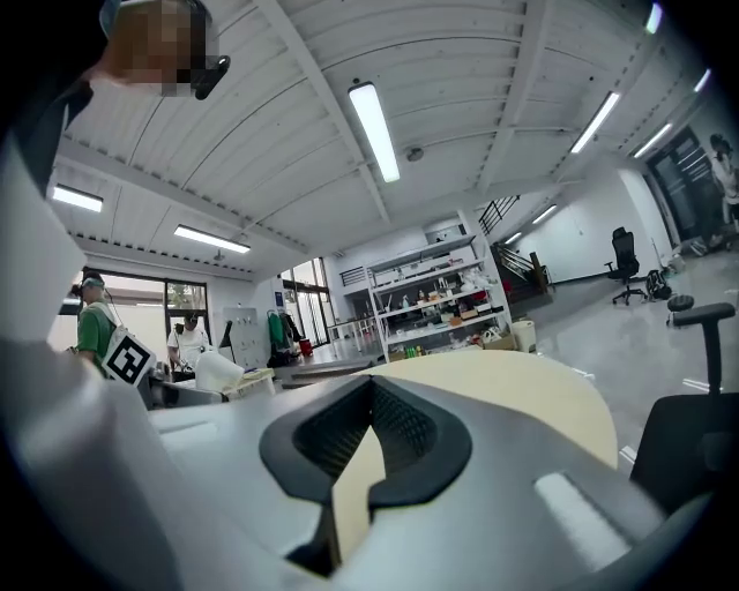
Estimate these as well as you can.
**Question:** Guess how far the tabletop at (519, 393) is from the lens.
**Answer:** 32.2 cm.

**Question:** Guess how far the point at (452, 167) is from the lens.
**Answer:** 218.7 cm.

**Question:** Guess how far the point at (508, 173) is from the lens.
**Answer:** 235.7 cm.

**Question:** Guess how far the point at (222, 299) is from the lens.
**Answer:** 314.4 cm.

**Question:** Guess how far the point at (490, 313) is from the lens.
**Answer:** 221.4 cm.

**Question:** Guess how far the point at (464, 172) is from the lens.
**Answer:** 230.5 cm.

